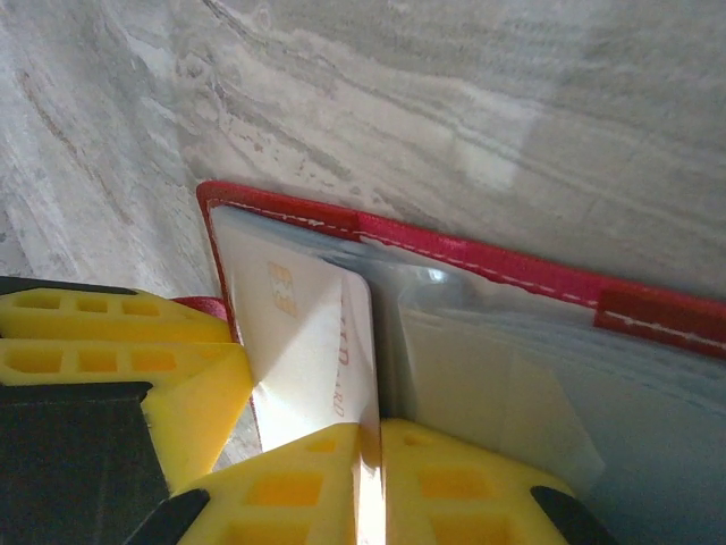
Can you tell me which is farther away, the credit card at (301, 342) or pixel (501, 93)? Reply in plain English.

Of the pair the credit card at (301, 342) and pixel (501, 93), the one farther out is the credit card at (301, 342).

